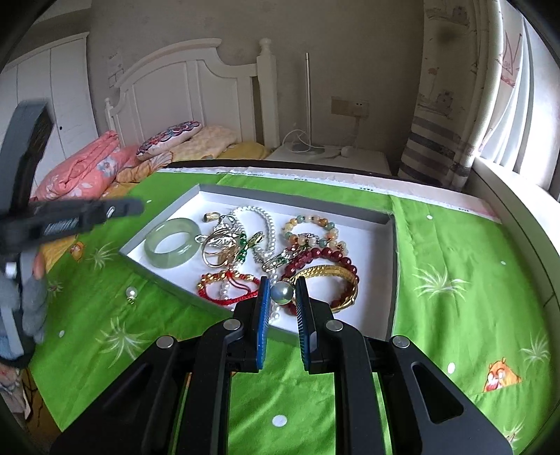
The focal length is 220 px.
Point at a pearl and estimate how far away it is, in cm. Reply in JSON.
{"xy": [282, 291], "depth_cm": 12.3}
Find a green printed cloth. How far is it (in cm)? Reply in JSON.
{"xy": [461, 275], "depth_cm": 18.9}
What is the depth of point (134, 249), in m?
0.229
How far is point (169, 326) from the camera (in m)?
0.172
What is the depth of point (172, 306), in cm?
18.8
